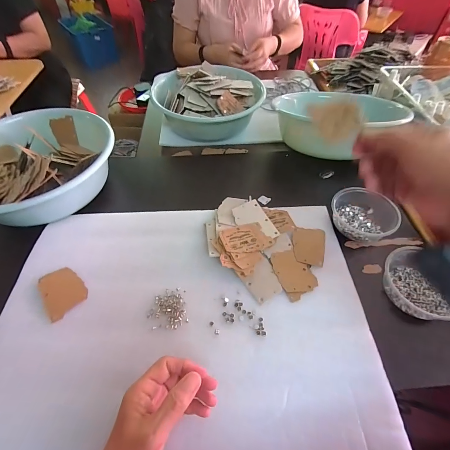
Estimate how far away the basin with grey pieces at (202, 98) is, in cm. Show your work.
Opposite edges: (149, 99), (264, 99)
Physical size ≈ 32.3 cm
Apparent size = 264 − 149 = 115 px
Focal length ≈ 260 px
Distance from the camera = focal length × physical size ÷ apparent size = 260 × 32.3 ÷ 115 = 73.0 cm
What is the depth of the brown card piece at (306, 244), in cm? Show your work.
Opposite edges: (308, 228), (308, 265)
Physical size ≈ 6.3 cm
Apparent size = 265 − 228 = 37 px
Distance from the camera = focal length × physical size ÷ apparent size = 260 × 6.3 ÷ 37 = 44.3 cm
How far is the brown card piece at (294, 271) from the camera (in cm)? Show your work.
Opposite edges: (281, 251), (304, 293)
Physical size ≈ 7.5 cm
Apparent size = √((304 − 281)² + (293 − 251)²) = 48 px
Distance from the camera = focal length × physical size ÷ apparent size = 260 × 7.5 ÷ 48 = 40.6 cm
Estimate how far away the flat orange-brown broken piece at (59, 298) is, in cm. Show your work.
Opposite edges: (42, 303), (84, 282)
Physical size ≈ 6.9 cm
Apparent size = √((84 − 42)² + (303 − 282)²) = 47 px
Distance from the camera = focal length × physical size ÷ apparent size = 260 × 6.9 ÷ 47 = 38.2 cm
